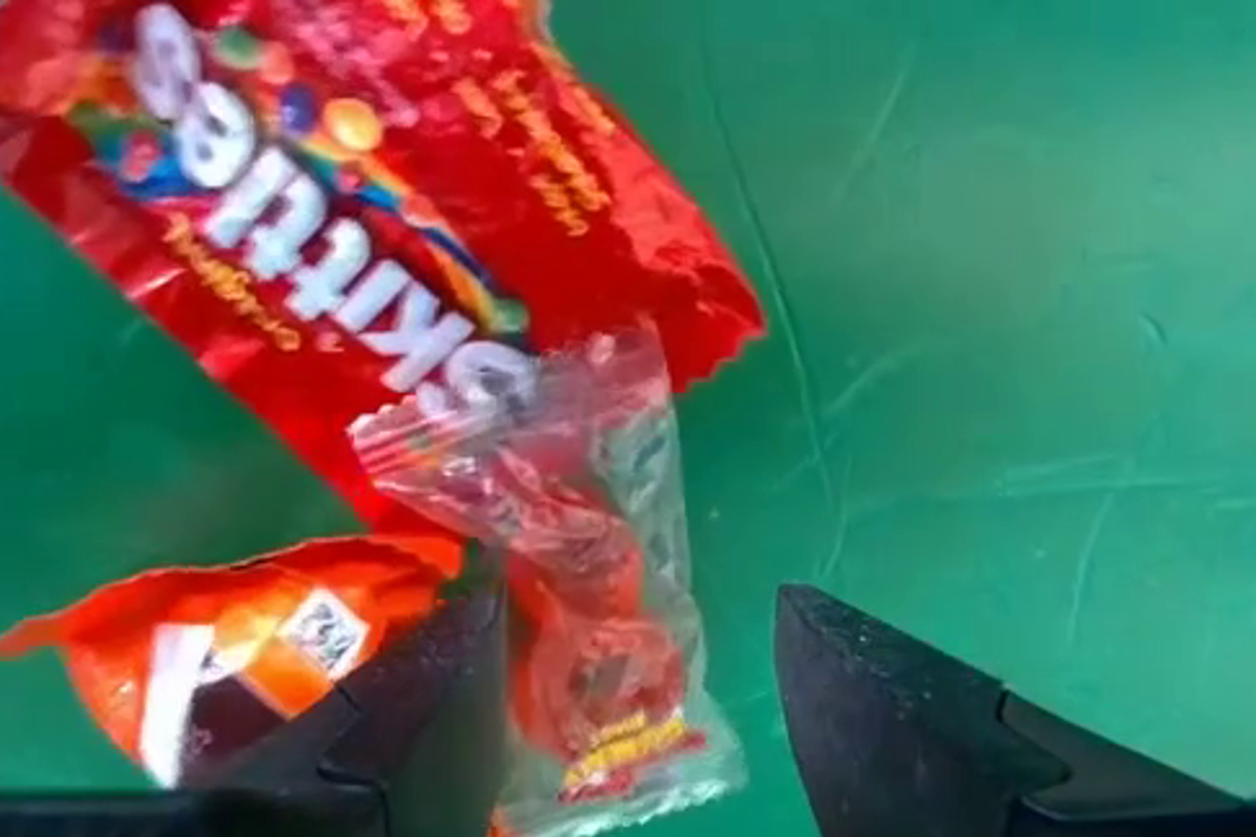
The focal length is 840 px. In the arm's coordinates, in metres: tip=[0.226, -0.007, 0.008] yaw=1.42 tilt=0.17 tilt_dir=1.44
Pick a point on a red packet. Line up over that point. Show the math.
Red packet: pixel (339, 171)
Going straight down, the gripper lands at: (638, 605)
Offset right in the picture ≈ -0.035 m
Offset up in the picture ≈ 0.055 m
Picture right, in the arm's axes = (cos(yaw), sin(yaw)) = (cos(1.42), sin(1.42)) = (0.150, 0.989)
Picture up, in the arm's axes = (-sin(yaw), cos(yaw)) = (-0.989, 0.150)
Move = offset right × picture right + offset up × picture up = -0.035 × (0.150, 0.989) + 0.055 × (-0.989, 0.150) = (-0.060, -0.026) m
New position = tip + move = (0.226, -0.007) + (-0.060, -0.026) = (0.166, -0.033) m
Distance to move = √((-0.060)² + (-0.026)²) = 0.065 m
Lined up already (within 0.02 m)? 0.065 ≥ 0.02, so no
